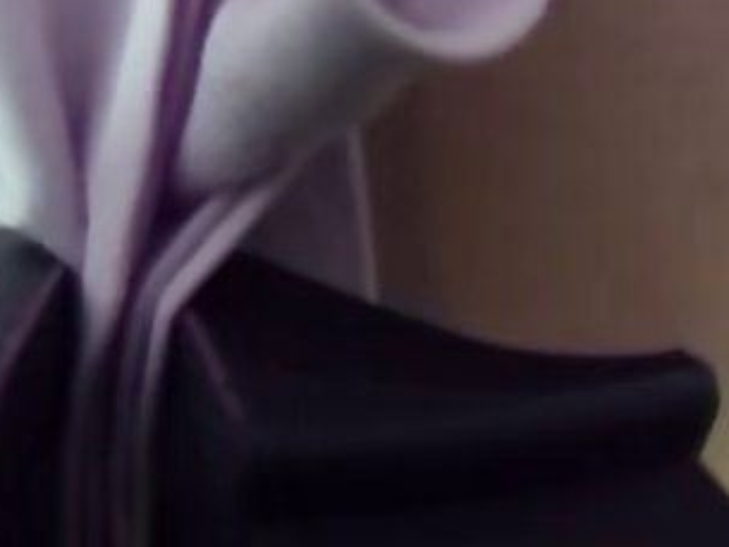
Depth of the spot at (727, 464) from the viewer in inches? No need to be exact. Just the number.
4

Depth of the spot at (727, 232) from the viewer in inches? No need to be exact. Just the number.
4

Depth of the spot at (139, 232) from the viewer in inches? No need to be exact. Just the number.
3

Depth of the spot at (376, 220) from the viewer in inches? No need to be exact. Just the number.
5

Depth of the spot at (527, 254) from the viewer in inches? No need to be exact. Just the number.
4

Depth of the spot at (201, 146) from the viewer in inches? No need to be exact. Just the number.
3

